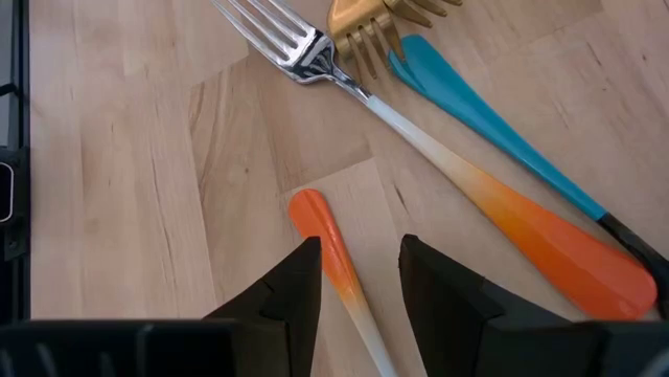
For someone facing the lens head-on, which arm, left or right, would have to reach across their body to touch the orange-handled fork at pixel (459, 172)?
right
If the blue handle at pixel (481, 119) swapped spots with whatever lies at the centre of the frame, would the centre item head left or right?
right
